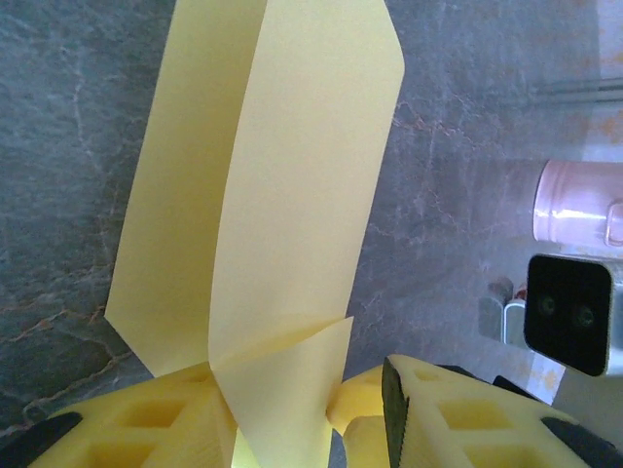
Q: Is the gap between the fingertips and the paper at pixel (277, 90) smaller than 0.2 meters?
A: Yep.
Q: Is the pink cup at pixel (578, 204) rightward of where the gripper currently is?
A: Yep.
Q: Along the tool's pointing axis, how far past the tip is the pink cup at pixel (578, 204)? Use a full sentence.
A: Along where the gripper points, the separation between its tips and the pink cup at pixel (578, 204) is 28.5 centimeters.
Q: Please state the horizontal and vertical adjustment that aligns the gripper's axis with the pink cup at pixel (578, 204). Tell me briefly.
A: It's 26.3 centimeters to the right and 6.4 centimeters down.
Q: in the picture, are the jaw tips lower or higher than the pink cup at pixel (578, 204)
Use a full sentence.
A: In the picture, the jaw tips appear lower than the pink cup at pixel (578, 204).
